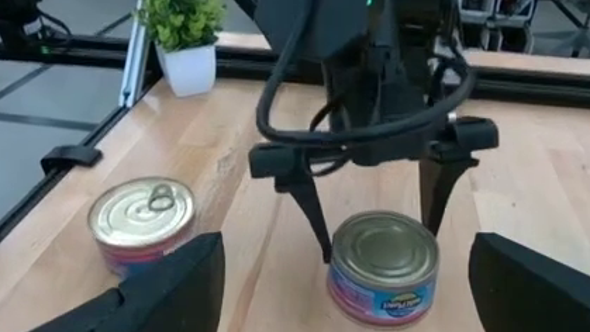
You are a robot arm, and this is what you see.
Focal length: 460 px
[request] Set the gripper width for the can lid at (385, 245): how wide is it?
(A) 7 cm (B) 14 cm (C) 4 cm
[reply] A
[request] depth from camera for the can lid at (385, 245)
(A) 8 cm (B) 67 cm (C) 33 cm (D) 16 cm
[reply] C
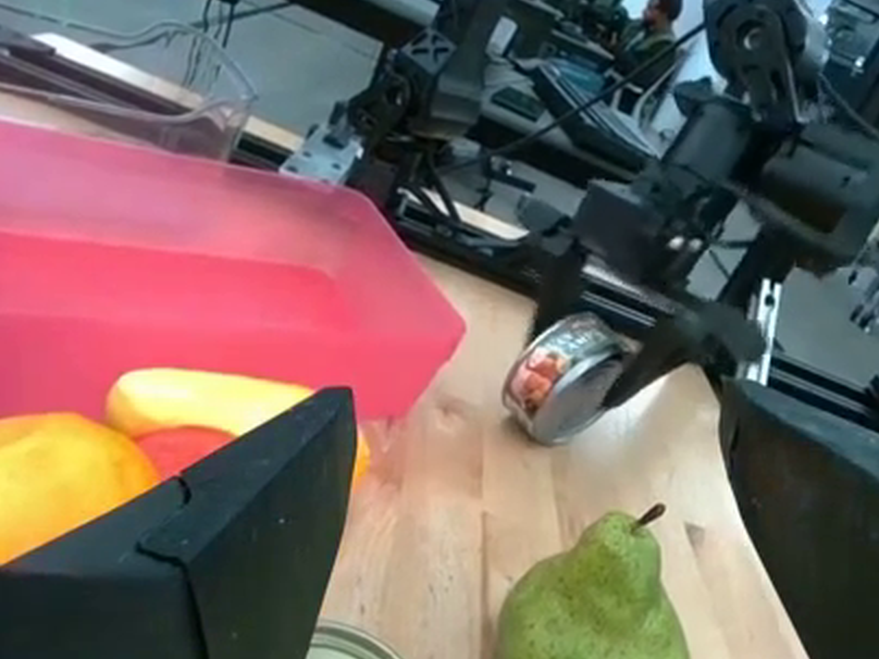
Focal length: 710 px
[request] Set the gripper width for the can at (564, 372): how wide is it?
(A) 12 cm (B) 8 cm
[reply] B
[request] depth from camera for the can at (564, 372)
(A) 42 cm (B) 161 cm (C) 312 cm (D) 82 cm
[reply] A
